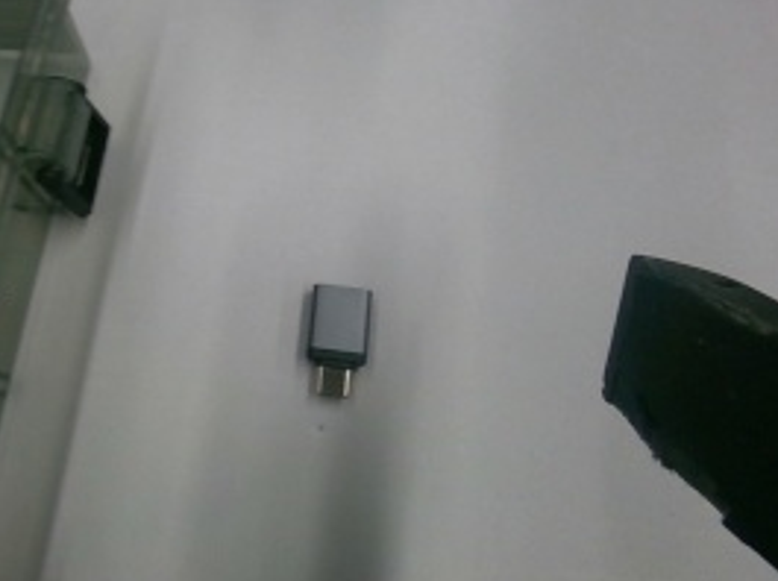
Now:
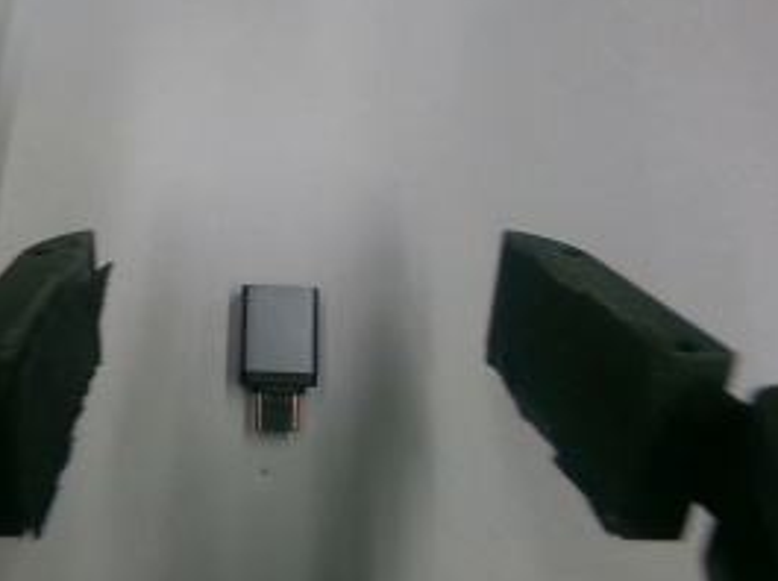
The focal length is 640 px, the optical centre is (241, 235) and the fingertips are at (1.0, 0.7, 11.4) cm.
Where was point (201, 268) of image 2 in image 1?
[281, 269]
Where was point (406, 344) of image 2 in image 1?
[440, 339]
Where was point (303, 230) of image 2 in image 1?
[364, 246]
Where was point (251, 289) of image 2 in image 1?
[320, 287]
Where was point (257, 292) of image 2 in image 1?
[325, 290]
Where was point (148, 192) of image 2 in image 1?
[244, 209]
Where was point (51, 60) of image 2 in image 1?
[181, 108]
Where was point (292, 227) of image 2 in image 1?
[355, 243]
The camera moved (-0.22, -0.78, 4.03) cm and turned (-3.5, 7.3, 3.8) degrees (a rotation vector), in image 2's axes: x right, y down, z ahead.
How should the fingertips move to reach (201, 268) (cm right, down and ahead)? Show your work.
In image 1: (281, 269)
Lens distortion: small
With the camera's turn undone = (281, 269) rotated by (3.5, -7.3, -3.8) degrees = (200, 230)
Shift in y = 230 - 268 = -38 px
Pixels from centre = 230 - 235 = -5 px
Depth = (focal length * move down - pixels from centre * move ahead) / shift = (640 * (-0.78) - (-5) * 4.03) / (-38) = (-499.2 - (-20.15)) / (-38) = -479.05 / (-38) = 12.6 cm
Right of the camera = (x - centre x) * depth / focal length = (201 - 241) * 12.6 / 640 = -0.8 cm
Down from the camera = (y - centre y) * depth / focal length = (268 - 235) * 12.6 / 640 = 0.6 cm
From the fingertips = (right, down, depth) - fingertips = (-0.8, 0.6, 12.6) - (1.0, 0.7, 11.4) = (-1.8, -0.1, 1.2) cm
Between the fingers? maybe
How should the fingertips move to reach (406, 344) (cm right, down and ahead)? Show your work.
In image 1: (440, 339)
Lens distortion: small
With the camera's turn undone = (440, 339) rotated by (3.5, -7.3, -3.8) degrees = (357, 286)
Shift in y = 286 - 344 = -58 px
Pixels from centre = 286 - 235 = 51 px
Depth = (focal length * move down - pixels from centre * move ahead) / shift = (640 * (-0.78) - 51 * 4.03) / (-58) = (-499.2 - 205.53) / (-58) = -704.73 / (-58) = 12.2 cm
Right of the camera = (x - centre x) * depth / focal length = (406 - 241) * 12.2 / 640 = 3.1 cm
Down from the camera = (y - centre y) * depth / focal length = (344 - 235) * 12.2 / 640 = 2.1 cm
From the fingertips = (right, down, depth) - fingertips = (3.1, 2.1, 12.2) - (1.0, 0.7, 11.4) = (2.1, 1.4, 0.8) cm
Between the fingers? maybe
